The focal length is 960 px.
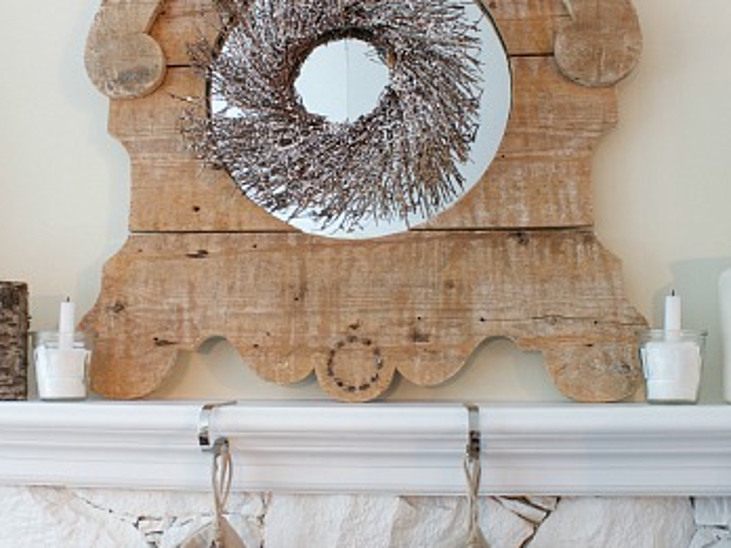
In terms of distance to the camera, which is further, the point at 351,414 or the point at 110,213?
the point at 110,213

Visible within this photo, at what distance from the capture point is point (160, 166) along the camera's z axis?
122 centimetres

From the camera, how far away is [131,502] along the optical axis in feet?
3.69

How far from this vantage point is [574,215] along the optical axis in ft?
3.86

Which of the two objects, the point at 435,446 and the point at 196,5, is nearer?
the point at 435,446

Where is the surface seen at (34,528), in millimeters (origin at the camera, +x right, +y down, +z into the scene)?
(-392, 301, 1132)

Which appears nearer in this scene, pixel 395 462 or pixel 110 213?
pixel 395 462

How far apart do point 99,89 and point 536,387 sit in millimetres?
673

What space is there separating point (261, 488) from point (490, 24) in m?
0.63

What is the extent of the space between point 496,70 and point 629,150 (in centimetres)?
20

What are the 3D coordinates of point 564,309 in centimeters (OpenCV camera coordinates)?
(24, 4, 116)

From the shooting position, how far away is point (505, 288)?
1169 millimetres

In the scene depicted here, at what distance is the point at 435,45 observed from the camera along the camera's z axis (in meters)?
1.17

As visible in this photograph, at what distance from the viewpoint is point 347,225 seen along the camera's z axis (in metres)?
1.19

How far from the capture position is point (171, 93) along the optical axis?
1228 millimetres

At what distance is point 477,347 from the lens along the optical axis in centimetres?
117

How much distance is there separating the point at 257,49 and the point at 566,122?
0.39 m

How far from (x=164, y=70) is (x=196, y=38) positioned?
6cm

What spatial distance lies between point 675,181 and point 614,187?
8 centimetres

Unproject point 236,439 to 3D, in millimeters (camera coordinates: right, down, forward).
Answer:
(-142, 182, 1052)

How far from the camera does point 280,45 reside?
117 cm
